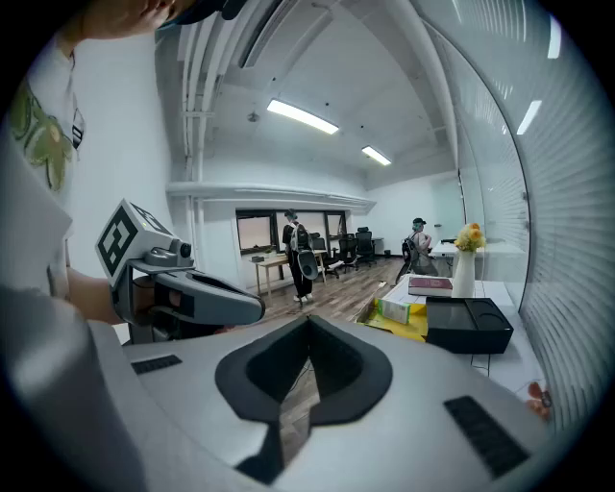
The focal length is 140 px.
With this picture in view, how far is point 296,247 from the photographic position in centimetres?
218.8

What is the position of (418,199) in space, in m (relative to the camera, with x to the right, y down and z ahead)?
(3.244, -1.379, 3.616)

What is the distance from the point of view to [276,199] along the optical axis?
2.937 meters

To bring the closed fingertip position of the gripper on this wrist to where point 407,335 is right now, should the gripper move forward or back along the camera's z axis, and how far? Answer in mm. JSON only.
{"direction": "forward", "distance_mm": 223}

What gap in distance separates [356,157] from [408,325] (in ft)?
15.290

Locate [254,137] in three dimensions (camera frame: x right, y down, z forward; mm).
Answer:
(-1156, -2277, 2548)

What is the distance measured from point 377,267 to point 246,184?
370.4 cm

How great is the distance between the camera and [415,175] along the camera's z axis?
3.551 metres

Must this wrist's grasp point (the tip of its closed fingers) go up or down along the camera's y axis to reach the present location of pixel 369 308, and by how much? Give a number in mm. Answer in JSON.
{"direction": "down", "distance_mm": 196}

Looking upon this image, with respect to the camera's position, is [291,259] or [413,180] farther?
[413,180]

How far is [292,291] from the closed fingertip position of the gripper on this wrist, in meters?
2.887

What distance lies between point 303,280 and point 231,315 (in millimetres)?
2332

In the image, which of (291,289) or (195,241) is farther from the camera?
(291,289)

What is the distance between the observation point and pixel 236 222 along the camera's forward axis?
9.120 feet

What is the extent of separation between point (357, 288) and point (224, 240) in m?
2.656

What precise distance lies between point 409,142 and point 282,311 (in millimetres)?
5116

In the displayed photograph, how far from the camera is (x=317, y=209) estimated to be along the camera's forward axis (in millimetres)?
4031

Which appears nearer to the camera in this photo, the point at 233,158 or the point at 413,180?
the point at 233,158

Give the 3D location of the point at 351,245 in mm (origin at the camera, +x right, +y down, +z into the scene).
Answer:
(1062, -7, 3580)

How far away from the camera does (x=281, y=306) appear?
225.6 cm

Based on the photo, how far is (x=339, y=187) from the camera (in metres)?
4.099

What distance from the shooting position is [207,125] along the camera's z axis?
1.683 meters

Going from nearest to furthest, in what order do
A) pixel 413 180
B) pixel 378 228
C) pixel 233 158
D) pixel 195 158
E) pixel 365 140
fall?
pixel 195 158 < pixel 233 158 < pixel 365 140 < pixel 413 180 < pixel 378 228

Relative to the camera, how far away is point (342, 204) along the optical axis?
428.2cm

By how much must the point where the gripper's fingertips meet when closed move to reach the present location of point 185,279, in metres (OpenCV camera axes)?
(-0.106, -0.022, 0.002)

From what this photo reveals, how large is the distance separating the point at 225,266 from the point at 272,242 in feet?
3.986

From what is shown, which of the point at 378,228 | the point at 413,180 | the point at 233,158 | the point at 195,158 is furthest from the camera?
the point at 378,228
